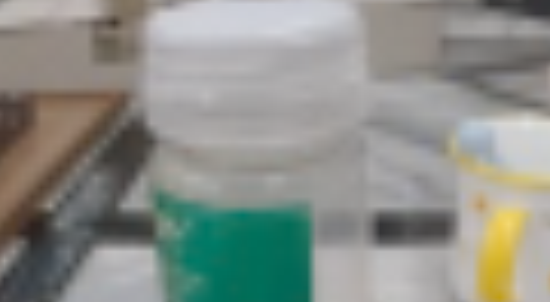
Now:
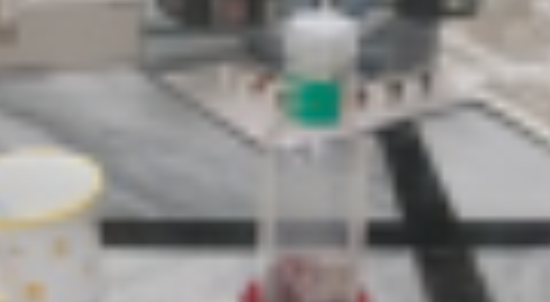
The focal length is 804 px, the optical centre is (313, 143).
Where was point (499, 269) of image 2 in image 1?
out of view
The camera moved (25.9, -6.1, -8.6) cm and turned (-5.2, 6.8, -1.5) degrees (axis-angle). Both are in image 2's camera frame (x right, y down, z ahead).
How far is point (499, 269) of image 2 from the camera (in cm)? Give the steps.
In image 1: out of view, so can't triangulate
Depth ≈ 60.6 cm
